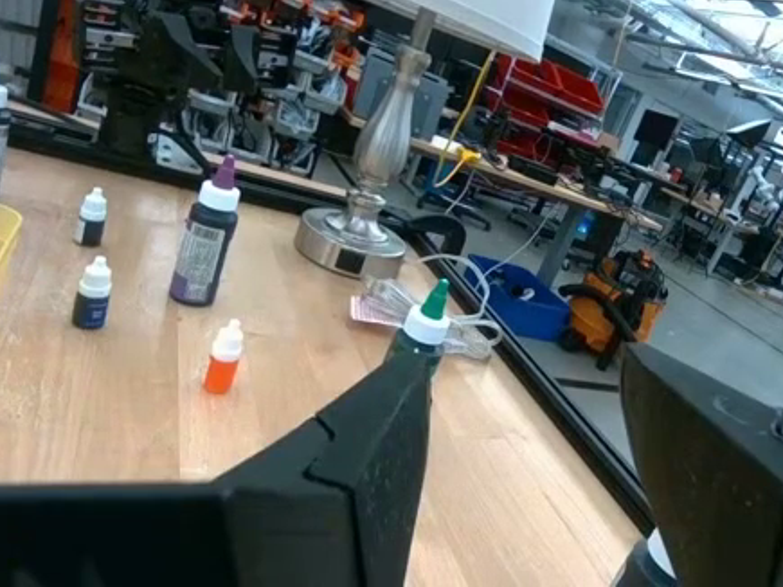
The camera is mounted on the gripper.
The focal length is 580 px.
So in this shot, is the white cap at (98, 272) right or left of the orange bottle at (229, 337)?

left

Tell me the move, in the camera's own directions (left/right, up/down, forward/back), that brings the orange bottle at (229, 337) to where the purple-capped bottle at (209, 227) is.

left: 4.4 centimeters, up: 7.3 centimeters and forward: 7.0 centimeters

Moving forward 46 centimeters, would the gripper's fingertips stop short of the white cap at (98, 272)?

no

